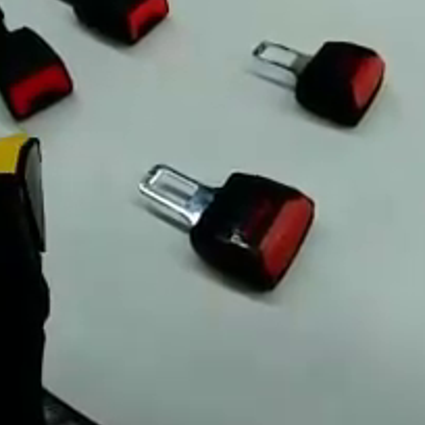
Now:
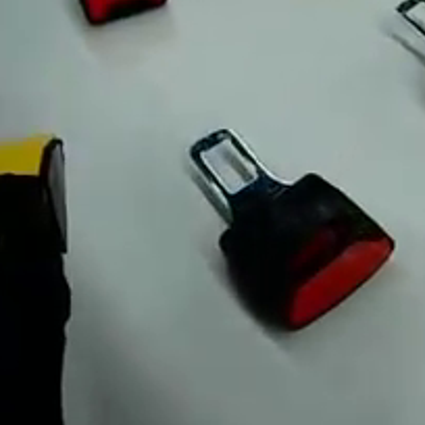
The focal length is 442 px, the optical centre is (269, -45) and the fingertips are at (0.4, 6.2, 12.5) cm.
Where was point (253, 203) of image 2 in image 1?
[201, 205]
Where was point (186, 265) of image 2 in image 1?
[162, 267]
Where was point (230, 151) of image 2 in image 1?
[170, 177]
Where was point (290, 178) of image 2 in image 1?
[219, 182]
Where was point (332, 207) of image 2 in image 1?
[261, 188]
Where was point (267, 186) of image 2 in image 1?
[206, 192]
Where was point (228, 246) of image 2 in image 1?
[196, 240]
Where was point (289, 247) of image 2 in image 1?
[243, 223]
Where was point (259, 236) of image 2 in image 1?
[219, 221]
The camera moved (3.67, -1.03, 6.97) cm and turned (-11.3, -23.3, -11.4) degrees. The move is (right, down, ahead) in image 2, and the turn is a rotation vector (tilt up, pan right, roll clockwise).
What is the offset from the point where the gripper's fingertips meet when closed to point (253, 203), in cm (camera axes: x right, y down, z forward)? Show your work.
Match in image 1: (201, 205)
Lens distortion: large, but it mostly cancels out here
Without the rotation = (201, 205) rotated by (11.3, 23.3, 11.4) degrees = (344, 101)
Parallax in y = 101 - 203 = -102 px
Pixels from centre = 101 - (-45) = 146 px
Depth = (focal length * move down - pixels from centre * move ahead) / parallax = (442 * (-1.03) - 146 * 6.97) / (-102) = (-455.26 - 1017.62) / (-102) = -1472.88 / (-102) = 14.4 cm
Right of the camera ≈ -0.6 cm
Down from the camera ≈ 9.1 cm
From the fingertips = (right, down, depth) - fingertips = (-0.6, 9.1, 14.4) - (0.4, 6.2, 12.5) = (-1.0, 2.9, 1.9) cm
If I closed now, would that point be between the fingertips? no
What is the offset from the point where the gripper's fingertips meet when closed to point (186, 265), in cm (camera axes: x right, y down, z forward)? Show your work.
Match in image 1: (162, 267)
Lens distortion: large, but it mostly cancels out here
Without the rotation = (162, 267) rotated by (11.3, 23.3, 11.4) degrees = (302, 137)
Parallax in y = 137 - 265 = -128 px
Pixels from centre = 137 - (-45) = 182 px
Depth = (focal length * move down - pixels from centre * move ahead) / parallax = (442 * (-1.03) - 182 * 6.97) / (-128) = (-455.26 - 1268.54) / (-128) = -1723.8 / (-128) = 13.5 cm
Right of the camera ≈ -3.1 cm
Down from the camera ≈ 11.8 cm
From the fingertips = (right, down, depth) - fingertips = (-3.1, 11.8, 13.5) - (0.4, 6.2, 12.5) = (-3.5, 5.6, 1.0) cm
If I closed now, would that point be between the fingertips? no
